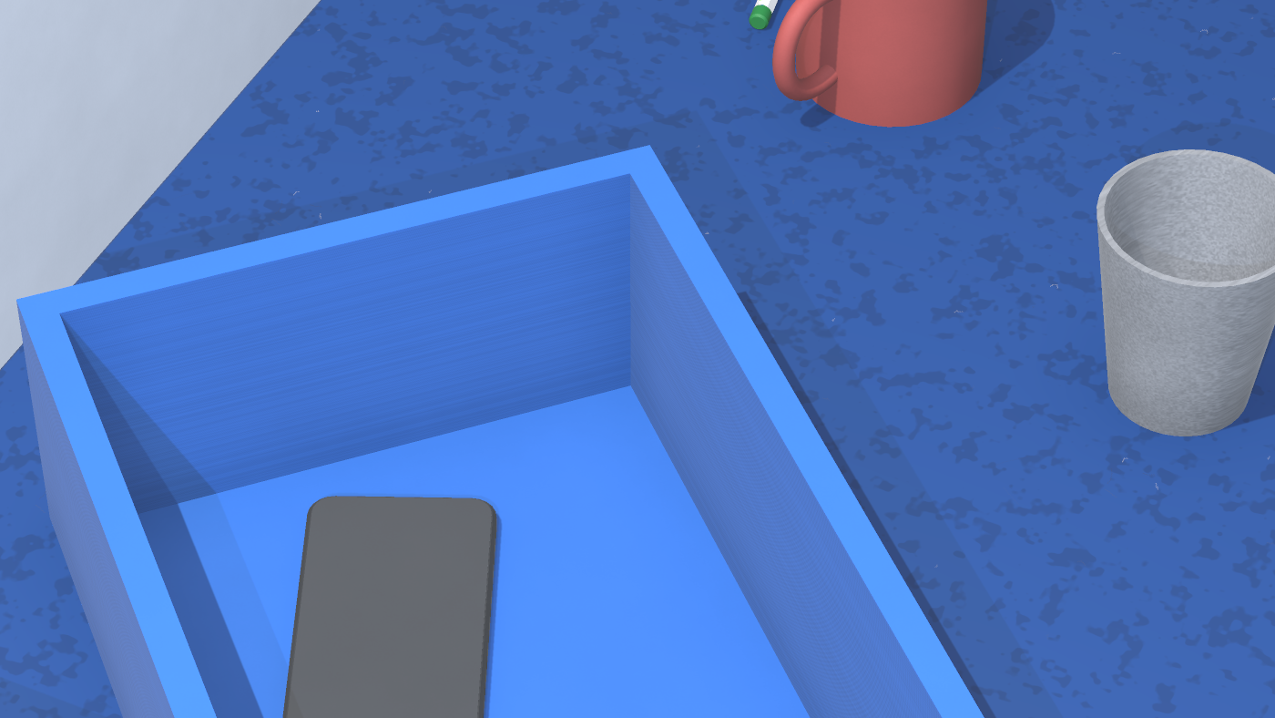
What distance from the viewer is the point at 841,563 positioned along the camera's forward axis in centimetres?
136.6

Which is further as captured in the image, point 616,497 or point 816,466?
point 616,497

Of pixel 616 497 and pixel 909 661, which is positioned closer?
pixel 909 661

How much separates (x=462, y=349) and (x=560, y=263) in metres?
0.054

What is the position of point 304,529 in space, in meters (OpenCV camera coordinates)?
(-0.134, 0.069, 1.527)

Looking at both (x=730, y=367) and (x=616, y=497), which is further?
(x=616, y=497)

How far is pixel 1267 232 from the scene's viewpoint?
1555 mm

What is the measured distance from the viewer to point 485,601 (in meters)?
1.488

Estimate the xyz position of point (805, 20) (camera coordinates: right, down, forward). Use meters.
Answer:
(0.074, -0.148, 1.662)

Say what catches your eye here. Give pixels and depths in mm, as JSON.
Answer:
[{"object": "mug", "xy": [882, 57], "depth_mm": 1688}]

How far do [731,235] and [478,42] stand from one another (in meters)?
0.178

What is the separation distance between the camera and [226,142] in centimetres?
170.8

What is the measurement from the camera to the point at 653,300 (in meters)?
1.521

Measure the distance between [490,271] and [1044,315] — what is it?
0.257m

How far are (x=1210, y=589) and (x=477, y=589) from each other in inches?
11.47

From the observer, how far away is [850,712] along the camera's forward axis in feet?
4.599

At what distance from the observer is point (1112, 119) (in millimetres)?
1719

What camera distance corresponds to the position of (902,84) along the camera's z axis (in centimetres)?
169.8
